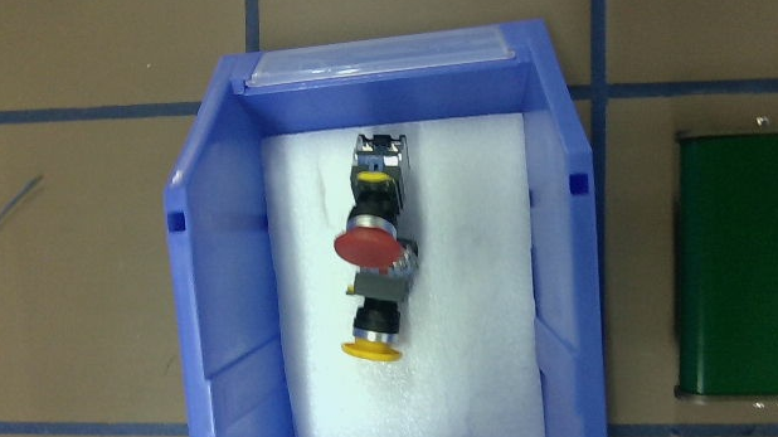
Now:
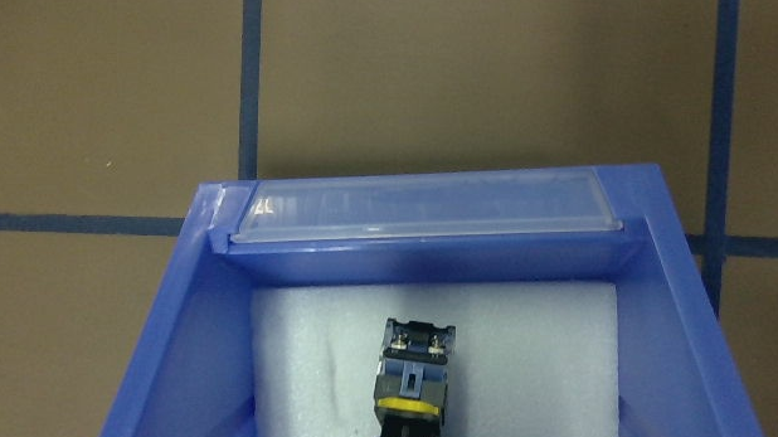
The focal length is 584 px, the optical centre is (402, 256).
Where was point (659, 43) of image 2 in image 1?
out of view
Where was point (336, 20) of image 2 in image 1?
out of view
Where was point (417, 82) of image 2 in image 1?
out of view
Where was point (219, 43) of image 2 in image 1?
out of view
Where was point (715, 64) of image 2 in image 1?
out of view
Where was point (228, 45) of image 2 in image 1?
out of view
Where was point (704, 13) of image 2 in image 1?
out of view
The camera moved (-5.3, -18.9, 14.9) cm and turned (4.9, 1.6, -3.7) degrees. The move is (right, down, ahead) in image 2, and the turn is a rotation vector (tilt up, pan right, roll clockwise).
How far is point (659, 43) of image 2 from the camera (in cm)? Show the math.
Same point in image 1: out of view, so can't triangulate
Depth by eye ≈ 28.9 cm
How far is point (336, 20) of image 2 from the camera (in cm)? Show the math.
Same point in image 1: out of view, so can't triangulate
Depth by eye ≈ 30.1 cm
